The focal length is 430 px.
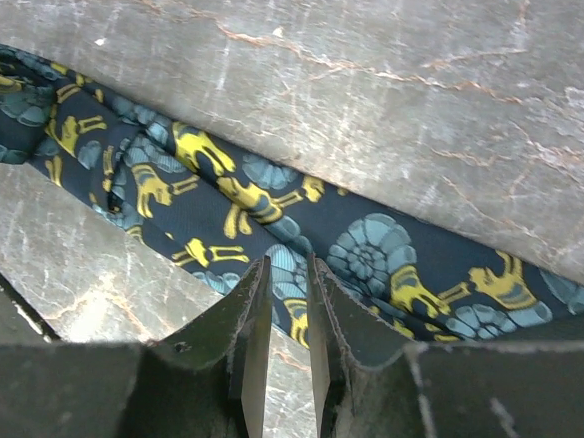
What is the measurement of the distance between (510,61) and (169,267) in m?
0.178

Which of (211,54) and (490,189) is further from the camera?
(211,54)

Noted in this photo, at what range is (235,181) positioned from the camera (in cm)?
19.8

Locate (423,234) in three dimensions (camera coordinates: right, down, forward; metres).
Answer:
(0.051, 0.006, 0.169)

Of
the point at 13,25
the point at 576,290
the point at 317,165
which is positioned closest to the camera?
the point at 576,290

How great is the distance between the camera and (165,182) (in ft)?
0.678

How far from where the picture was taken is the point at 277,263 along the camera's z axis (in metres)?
0.186

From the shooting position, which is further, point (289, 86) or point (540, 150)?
point (289, 86)

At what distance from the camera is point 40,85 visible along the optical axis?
0.749ft

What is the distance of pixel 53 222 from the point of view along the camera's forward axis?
0.254m

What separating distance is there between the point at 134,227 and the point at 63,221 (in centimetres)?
6.1

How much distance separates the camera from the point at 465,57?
6.45 inches

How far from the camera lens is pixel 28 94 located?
223 mm

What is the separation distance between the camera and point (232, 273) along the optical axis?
19.7 centimetres

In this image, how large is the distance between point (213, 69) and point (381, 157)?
9.2cm

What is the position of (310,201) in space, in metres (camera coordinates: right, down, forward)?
(0.008, -0.007, 0.185)

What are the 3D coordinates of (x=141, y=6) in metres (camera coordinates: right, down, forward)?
(-0.077, -0.109, 0.220)

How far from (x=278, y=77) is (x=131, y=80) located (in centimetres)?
8.4

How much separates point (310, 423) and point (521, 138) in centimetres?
15.1

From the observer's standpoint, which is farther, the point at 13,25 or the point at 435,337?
the point at 13,25

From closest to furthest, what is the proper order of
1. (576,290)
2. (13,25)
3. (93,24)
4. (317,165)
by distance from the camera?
1. (576,290)
2. (317,165)
3. (93,24)
4. (13,25)

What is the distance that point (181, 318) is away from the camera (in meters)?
0.222

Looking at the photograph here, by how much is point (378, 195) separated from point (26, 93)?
0.187 metres
